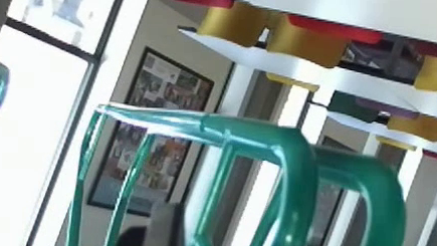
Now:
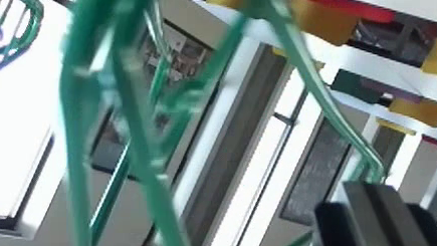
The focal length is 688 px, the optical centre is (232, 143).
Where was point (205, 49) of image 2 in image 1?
[199, 80]
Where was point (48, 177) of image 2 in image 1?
[52, 217]
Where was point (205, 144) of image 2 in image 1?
[207, 171]
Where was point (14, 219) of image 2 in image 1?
out of view
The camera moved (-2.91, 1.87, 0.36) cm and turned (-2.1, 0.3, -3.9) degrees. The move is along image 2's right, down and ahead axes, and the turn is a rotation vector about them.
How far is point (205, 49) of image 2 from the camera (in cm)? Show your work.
Match in image 1: (199, 80)
Lens distortion: small
Corrected for the turn = (199, 80) rotated by (2.1, -0.3, 3.9) degrees = (200, 52)
Disparity in x = 200 - 205 = -5 px, too small to triangulate
Estimated depth ≈ 584.7 cm
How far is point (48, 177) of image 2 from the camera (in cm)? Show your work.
Match in image 1: (52, 217)
Lens distortion: small
Corrected for the turn = (52, 217) rotated by (2.1, -0.3, 3.9) degrees = (45, 179)
Disparity in x = 45 - 48 = -3 px, too small to triangulate
Estimated depth ≈ 518.1 cm
